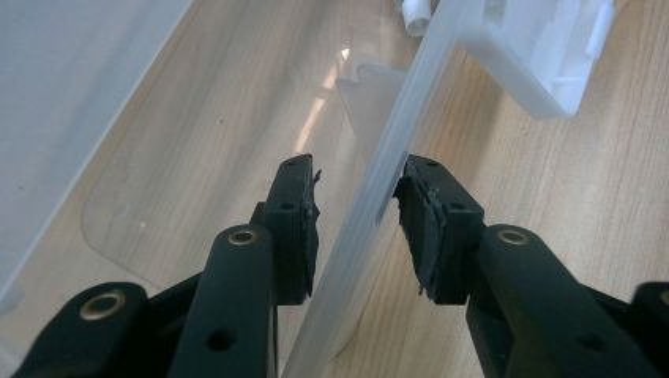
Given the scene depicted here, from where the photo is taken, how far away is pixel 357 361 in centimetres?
15.0

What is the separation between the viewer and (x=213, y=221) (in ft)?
0.602

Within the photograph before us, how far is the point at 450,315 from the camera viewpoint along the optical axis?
0.148 m

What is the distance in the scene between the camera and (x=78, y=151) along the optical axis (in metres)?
0.216

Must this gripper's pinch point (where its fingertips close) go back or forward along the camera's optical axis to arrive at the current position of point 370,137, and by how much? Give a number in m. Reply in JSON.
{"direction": "forward", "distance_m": 0.067}

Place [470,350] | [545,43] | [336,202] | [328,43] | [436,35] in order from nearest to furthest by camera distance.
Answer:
[436,35]
[545,43]
[470,350]
[336,202]
[328,43]

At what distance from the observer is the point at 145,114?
0.700 ft

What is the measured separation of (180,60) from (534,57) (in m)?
0.203

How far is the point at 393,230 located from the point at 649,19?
0.161 m

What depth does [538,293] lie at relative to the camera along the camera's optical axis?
55 millimetres

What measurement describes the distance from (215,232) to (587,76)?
0.173m

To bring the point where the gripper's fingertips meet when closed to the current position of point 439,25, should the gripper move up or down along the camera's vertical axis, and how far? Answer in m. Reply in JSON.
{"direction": "up", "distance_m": 0.043}

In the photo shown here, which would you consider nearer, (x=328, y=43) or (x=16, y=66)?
(x=328, y=43)

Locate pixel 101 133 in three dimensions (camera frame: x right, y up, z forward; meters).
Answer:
(-0.148, 0.036, 0.217)

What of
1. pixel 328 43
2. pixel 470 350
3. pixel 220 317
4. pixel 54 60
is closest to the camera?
pixel 220 317

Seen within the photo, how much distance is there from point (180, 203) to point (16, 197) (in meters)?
0.121

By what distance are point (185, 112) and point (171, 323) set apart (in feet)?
0.562

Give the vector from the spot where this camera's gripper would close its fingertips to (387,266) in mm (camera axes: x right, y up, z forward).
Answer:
(15, -34, 47)

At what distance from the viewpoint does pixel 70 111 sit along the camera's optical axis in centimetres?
22.7

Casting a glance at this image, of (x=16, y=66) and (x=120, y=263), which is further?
(x=16, y=66)

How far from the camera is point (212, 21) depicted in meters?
0.224

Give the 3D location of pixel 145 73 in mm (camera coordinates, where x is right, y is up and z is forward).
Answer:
(-124, 76, 223)

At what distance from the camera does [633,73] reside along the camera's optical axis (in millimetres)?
160

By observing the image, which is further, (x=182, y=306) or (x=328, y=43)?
(x=328, y=43)

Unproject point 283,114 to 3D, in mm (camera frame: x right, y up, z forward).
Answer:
(-29, 42, 193)

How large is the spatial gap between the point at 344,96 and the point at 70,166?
0.178 m

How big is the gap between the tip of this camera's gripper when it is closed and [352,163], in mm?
67
